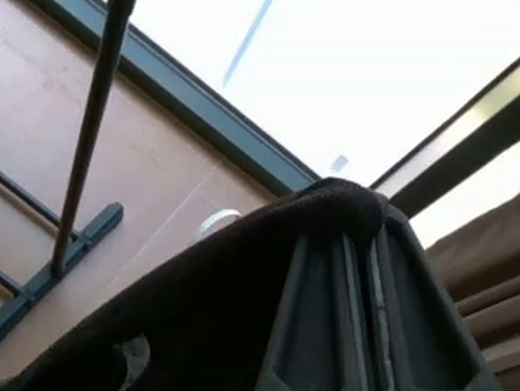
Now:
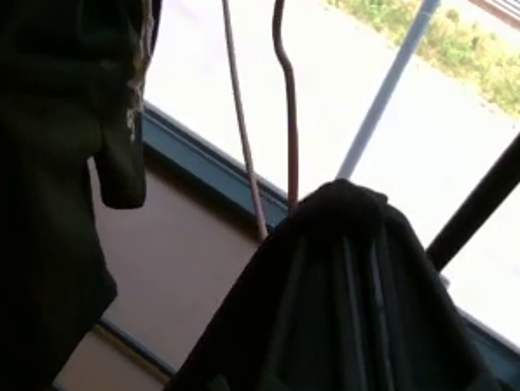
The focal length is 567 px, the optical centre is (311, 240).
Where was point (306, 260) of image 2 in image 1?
on the gripper
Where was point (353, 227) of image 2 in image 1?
on the gripper
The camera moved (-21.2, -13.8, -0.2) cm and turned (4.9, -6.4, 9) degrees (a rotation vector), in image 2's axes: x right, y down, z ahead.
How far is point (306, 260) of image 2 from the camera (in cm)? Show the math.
Same point in image 1: it moves with the camera, so can't triangulate
Depth by eye ≈ 10.5 cm
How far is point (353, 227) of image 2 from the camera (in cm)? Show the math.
Same point in image 1: it moves with the camera, so can't triangulate
Depth by eye ≈ 10.1 cm
